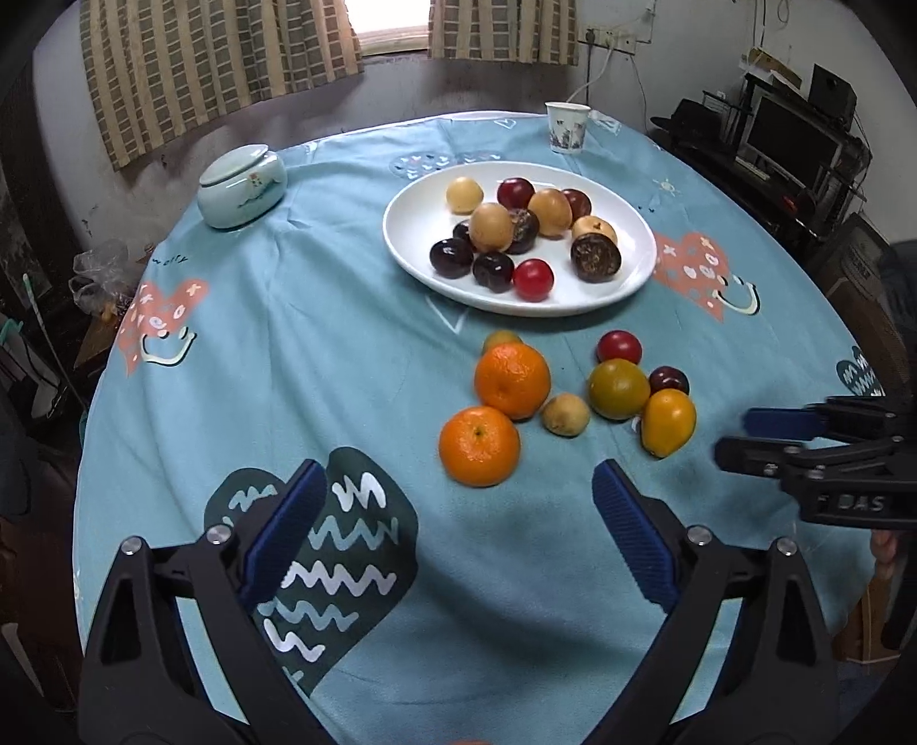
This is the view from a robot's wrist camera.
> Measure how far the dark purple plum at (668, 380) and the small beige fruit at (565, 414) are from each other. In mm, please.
81 mm
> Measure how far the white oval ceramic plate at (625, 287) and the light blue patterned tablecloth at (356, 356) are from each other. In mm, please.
212 mm
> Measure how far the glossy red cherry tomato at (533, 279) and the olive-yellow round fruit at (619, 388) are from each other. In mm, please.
103 mm
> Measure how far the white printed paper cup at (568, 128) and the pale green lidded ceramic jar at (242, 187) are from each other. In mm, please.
470 mm
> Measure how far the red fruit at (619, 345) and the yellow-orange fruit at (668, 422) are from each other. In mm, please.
65 mm
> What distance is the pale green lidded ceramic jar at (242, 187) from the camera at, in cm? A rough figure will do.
34 cm
